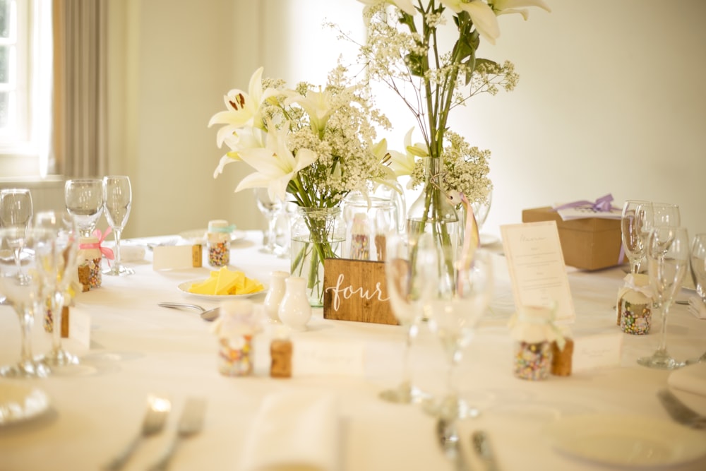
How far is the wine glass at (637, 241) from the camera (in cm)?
186.9
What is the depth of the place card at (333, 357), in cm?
128.4
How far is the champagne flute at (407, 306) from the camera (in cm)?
113.6
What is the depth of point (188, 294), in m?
1.835
